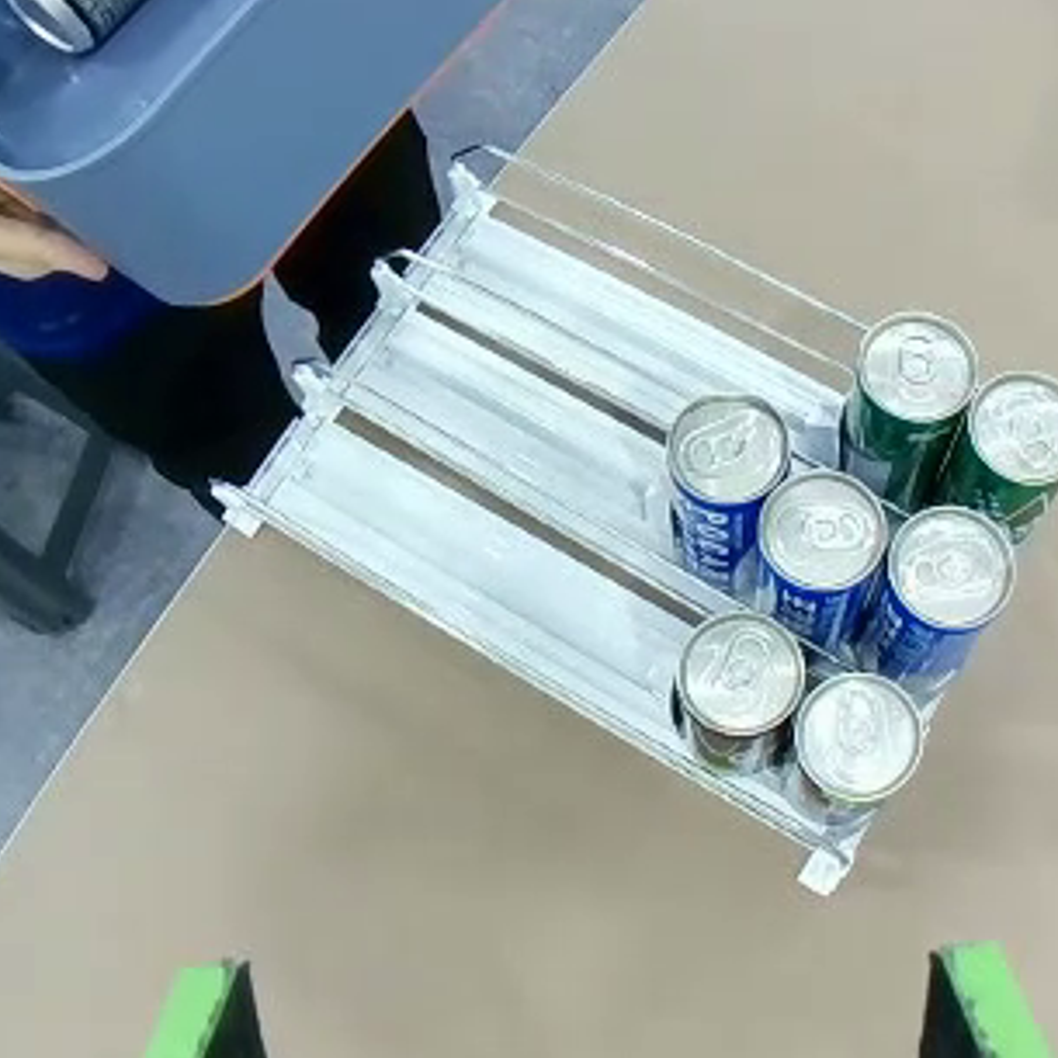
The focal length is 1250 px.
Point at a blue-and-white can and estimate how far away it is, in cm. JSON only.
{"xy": [948, 577], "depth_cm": 48.2}
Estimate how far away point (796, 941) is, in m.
0.586
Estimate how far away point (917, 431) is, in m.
0.510
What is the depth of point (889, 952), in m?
0.580
